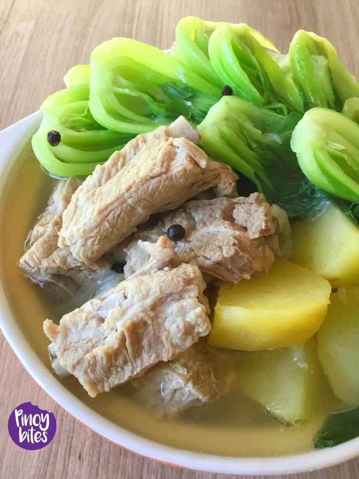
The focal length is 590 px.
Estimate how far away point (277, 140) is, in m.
0.238
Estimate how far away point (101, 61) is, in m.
0.253
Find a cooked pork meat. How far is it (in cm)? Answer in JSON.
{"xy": [139, 188], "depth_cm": 21.2}
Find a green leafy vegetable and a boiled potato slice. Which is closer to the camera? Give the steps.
Green leafy vegetable: at (144, 88), depth ≈ 25.9 cm
Boiled potato slice: at (270, 309), depth ≈ 20.3 cm
Compare the depths: 20.3 < 25.9
Answer: boiled potato slice
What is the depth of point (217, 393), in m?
0.211
